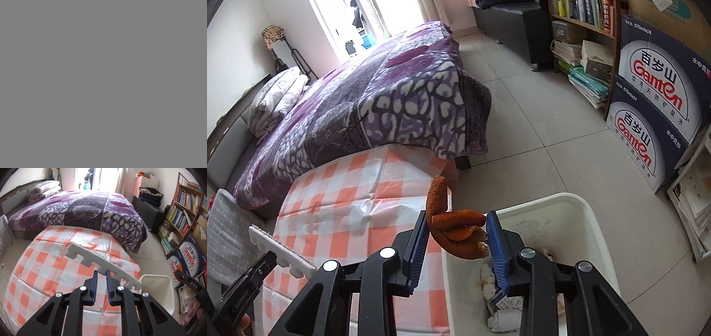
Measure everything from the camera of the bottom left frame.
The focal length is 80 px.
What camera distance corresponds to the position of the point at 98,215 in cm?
44.9

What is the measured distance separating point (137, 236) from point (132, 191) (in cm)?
214.0

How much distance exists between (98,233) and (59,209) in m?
0.351

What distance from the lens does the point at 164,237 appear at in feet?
2.657

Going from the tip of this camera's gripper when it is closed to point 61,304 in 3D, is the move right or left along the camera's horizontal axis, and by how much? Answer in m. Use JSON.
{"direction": "left", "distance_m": 0.037}

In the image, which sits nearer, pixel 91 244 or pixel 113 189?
pixel 91 244

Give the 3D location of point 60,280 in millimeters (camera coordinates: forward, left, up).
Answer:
(252, 151, -100)

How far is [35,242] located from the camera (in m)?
0.339

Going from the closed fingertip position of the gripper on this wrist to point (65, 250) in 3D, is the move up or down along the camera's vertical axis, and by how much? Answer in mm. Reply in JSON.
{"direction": "up", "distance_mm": 48}

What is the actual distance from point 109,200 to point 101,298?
838 millimetres

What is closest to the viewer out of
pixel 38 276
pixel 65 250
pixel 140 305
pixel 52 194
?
pixel 140 305

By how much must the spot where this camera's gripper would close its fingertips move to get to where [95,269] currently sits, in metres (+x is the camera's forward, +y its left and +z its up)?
(0.170, 0.026, -0.025)

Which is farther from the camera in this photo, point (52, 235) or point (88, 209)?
point (88, 209)

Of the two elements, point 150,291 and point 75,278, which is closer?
point 75,278

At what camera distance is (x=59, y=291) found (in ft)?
0.743

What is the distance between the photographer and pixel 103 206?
1.703 feet

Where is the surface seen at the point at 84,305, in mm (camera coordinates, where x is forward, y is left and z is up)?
(64, 16, -50)

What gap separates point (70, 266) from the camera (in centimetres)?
29.5

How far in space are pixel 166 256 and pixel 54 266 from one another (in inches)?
44.92

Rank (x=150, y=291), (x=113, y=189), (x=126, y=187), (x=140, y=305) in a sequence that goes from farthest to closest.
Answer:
(x=113, y=189) → (x=126, y=187) → (x=150, y=291) → (x=140, y=305)

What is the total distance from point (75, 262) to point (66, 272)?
0.190 ft

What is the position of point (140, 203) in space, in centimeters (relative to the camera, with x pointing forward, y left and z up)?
(130.0, -83.0, 106.8)

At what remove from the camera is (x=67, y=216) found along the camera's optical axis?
0.452m

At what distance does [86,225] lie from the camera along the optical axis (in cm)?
47.6

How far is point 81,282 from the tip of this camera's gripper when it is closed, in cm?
16.4

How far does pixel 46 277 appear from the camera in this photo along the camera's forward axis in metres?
0.246

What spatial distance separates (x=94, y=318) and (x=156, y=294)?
40.6 centimetres
